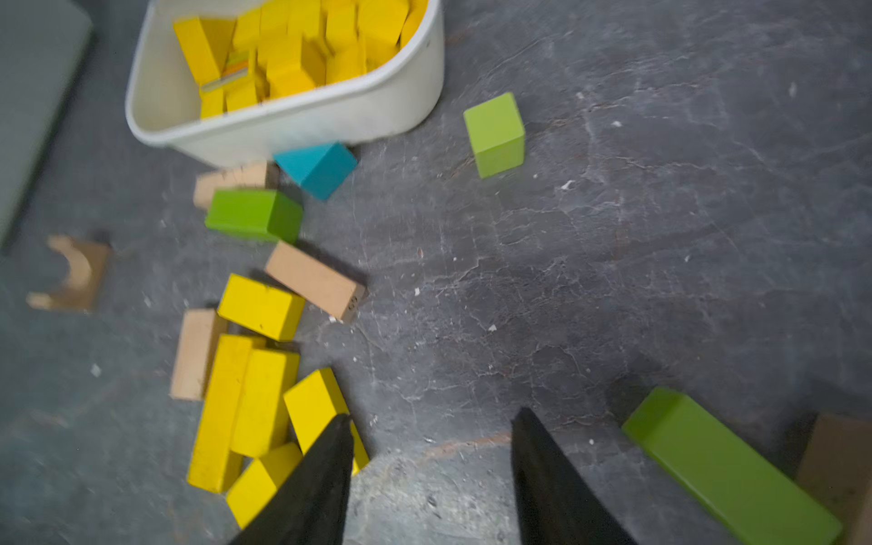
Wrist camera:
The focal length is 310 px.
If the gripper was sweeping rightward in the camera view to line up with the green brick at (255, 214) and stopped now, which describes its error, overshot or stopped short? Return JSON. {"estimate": "overshot"}
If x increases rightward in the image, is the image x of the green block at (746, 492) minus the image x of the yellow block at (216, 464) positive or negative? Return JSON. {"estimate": "positive"}
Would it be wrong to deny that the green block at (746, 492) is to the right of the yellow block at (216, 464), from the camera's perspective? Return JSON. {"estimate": "yes"}
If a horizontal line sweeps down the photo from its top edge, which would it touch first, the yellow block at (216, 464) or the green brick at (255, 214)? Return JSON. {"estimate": "the green brick"}
